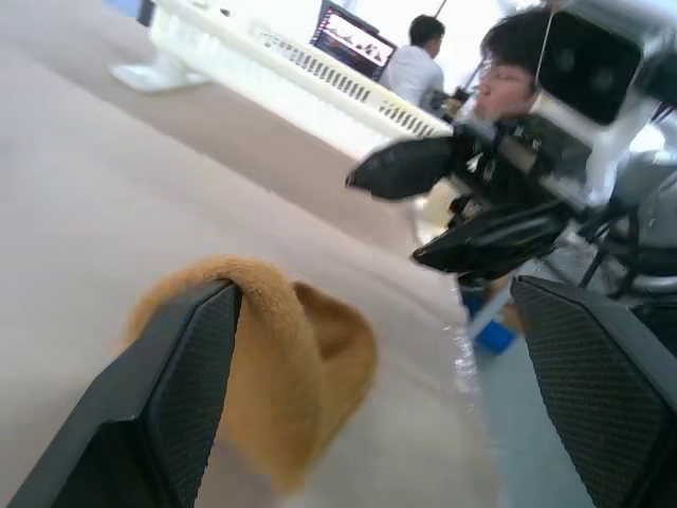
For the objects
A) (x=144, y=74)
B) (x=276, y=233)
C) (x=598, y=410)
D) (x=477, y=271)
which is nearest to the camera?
(x=598, y=410)

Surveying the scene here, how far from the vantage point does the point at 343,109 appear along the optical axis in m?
0.34

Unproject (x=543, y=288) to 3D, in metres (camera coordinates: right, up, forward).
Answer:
(0.046, -0.007, 0.092)

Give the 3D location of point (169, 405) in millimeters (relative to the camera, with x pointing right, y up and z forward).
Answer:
(-25, -22, 62)

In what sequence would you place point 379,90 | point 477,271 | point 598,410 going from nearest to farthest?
point 598,410 → point 477,271 → point 379,90

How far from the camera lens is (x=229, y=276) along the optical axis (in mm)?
95

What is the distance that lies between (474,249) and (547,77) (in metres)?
0.09

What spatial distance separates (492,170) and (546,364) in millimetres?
147

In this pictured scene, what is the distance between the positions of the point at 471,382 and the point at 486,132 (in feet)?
0.54

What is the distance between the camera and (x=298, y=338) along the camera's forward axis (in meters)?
0.11

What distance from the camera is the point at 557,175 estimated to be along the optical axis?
0.590ft

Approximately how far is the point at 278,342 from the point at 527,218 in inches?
4.73

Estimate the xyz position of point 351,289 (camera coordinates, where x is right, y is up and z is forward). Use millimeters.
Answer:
(10, -23, 298)

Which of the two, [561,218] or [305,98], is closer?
[561,218]

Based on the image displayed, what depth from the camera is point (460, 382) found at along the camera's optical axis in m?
0.27

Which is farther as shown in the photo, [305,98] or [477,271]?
[305,98]

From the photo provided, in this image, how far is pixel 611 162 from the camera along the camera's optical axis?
0.17 metres

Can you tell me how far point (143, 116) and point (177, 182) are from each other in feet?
0.35

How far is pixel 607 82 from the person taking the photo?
0.515 ft

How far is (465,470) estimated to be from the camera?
8.36 inches

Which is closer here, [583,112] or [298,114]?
[583,112]

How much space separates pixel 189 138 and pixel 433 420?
307 millimetres

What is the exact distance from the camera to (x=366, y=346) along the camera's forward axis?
226mm
